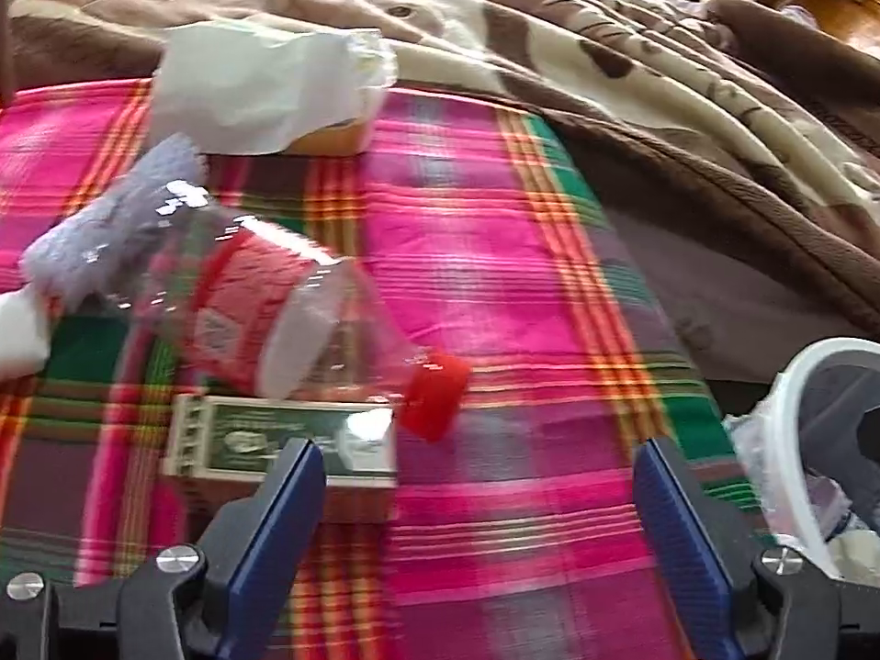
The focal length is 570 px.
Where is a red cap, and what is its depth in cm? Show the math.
Location: (434, 394)
Opposite edges: (415, 435), (451, 355)
Span in the image = √((451 - 415)² + (435 - 355)²) = 88 px
Real span ≈ 2.9 cm
Depth = focal length · real span / span in the image = 570 · 2.9 / 88 = 18.8 cm
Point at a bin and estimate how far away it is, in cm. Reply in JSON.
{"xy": [842, 383], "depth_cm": 32.7}
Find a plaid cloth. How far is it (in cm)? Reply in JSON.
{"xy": [486, 255], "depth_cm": 29.1}
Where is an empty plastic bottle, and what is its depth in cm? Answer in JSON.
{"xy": [265, 301], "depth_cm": 16.8}
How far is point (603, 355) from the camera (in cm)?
26.0
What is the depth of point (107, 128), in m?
0.298
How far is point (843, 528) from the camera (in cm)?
31.1
